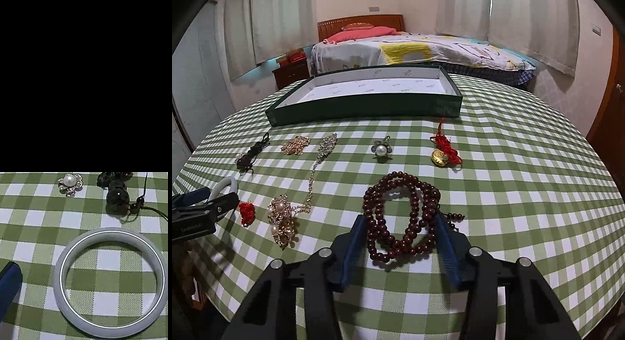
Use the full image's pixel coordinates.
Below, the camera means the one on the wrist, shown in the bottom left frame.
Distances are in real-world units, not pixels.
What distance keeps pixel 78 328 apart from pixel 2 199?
120mm

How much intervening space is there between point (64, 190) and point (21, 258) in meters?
0.066

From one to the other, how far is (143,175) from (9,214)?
119mm

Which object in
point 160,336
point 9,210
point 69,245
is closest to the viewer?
point 160,336

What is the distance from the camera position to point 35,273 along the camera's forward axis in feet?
0.399

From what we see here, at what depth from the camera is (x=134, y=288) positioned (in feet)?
0.372

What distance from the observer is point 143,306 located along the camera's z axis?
4.25 inches

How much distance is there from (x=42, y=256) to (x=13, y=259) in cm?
2.1

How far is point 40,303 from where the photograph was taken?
113 mm

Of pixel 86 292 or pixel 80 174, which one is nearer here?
pixel 86 292

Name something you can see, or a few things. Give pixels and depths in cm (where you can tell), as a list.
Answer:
- pearl brooch [71, 183]: 14.5 cm
- pale grey-white bangle [111, 234]

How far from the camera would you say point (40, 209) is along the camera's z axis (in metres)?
0.142

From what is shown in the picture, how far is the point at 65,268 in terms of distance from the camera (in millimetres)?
117

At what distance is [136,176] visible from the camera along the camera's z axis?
0.151 meters

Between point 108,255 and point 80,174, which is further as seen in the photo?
point 80,174

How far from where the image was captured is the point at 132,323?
0.098 metres

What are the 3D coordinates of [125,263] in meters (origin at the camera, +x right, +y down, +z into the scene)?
(0.026, 0.005, 0.120)

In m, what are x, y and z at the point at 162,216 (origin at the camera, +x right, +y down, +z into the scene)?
(0.059, -0.028, 0.132)
